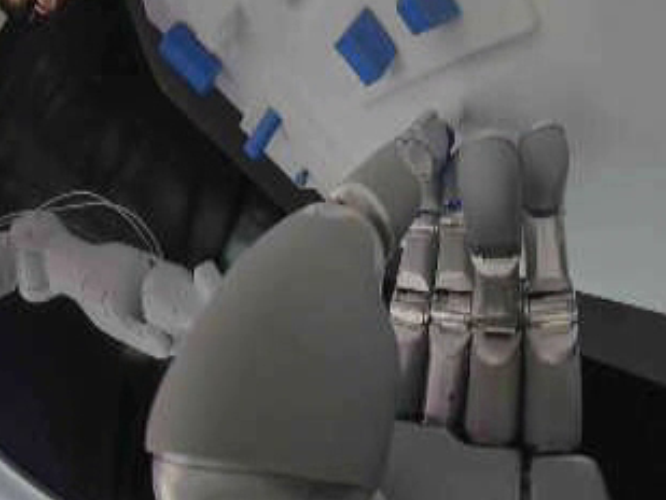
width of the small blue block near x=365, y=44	1.9 centimeters
